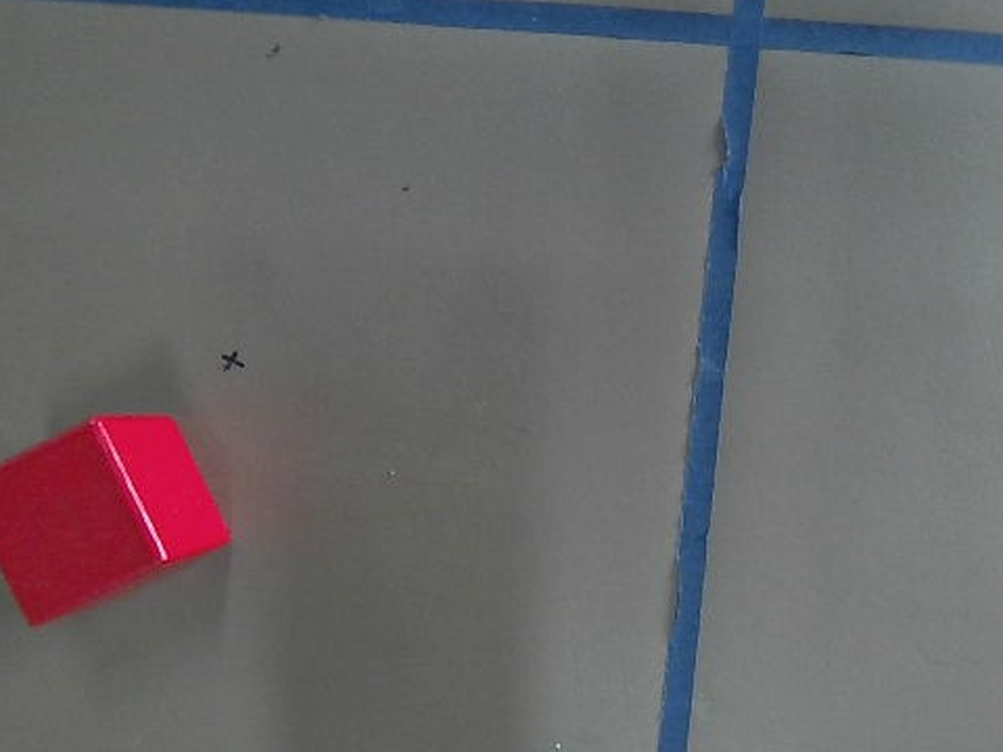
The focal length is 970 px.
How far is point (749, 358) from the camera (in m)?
0.32
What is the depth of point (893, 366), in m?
0.32
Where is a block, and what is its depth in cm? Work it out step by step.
Pixel: (107, 504)
Opposite edges: (59, 437), (130, 583)
Size in pixels = √((130 − 59)² + (583 − 437)²) = 162 px
True size ≈ 4.9 cm
Distance = focal length × true size ÷ size in pixels = 970 × 4.9 ÷ 162 = 29.3 cm
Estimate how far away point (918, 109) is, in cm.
31.3
